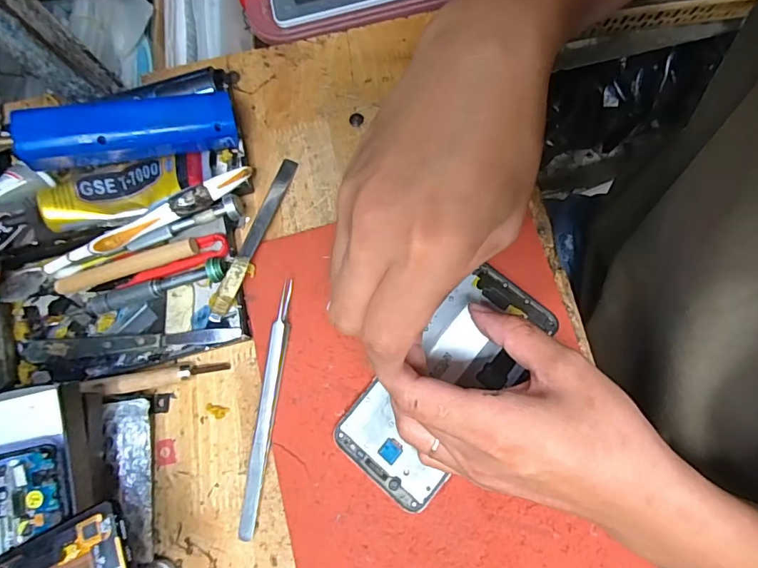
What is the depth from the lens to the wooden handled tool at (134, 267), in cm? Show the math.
Opposite edges: (54, 290), (198, 243)
Actual span parallel to the image plane ≈ 10.3 cm
Span in the image = sqrt((198 - 54)^2 + (290 - 243)^2) = 151 px
Focal length ≈ 460 px
Depth = focal length * actual span / span in the image = 460 * 10.3 / 151 = 31.4 cm
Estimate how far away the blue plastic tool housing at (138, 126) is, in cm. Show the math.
Opposite edges: (12, 143), (235, 114)
Actual span parallel to the image plane ≈ 15.1 cm
Span in the image = sqrt((235 - 12)^2 + (143 - 114)^2) = 225 px
Depth = focal length * actual span / span in the image = 460 * 15.1 / 225 = 30.9 cm
